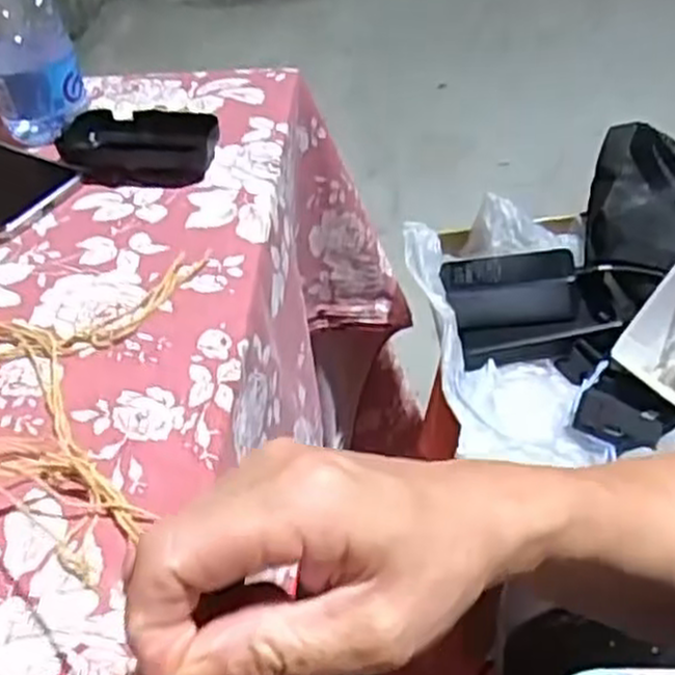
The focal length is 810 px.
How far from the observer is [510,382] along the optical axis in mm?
762

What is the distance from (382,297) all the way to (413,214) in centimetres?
117.1

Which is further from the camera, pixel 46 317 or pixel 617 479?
pixel 46 317

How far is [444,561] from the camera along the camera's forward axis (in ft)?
0.804

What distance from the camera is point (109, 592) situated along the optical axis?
1.123ft

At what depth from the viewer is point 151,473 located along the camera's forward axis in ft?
1.256

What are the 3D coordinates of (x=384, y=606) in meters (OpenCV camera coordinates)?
(0.013, 0.075, 0.232)

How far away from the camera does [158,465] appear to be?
38.6 centimetres

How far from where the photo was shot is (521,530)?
0.270 meters

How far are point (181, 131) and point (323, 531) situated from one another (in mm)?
413

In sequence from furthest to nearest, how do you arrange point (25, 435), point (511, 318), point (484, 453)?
point (511, 318)
point (484, 453)
point (25, 435)

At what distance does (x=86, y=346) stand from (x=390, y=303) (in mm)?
413

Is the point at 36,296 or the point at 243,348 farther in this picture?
the point at 36,296

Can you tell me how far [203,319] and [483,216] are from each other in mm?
419

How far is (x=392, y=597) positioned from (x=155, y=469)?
7.17 inches

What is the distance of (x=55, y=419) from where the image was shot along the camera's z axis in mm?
411

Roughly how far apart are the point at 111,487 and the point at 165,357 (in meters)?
0.083

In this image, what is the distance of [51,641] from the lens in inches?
13.07

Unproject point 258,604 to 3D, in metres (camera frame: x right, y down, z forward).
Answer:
(-0.022, 0.075, 0.235)

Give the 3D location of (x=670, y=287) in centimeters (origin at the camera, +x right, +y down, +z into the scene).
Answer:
(27.6, -4.2, 66.1)

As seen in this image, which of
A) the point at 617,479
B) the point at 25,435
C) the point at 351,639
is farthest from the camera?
the point at 25,435

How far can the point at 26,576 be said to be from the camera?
0.352 metres

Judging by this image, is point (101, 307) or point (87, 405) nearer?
point (87, 405)
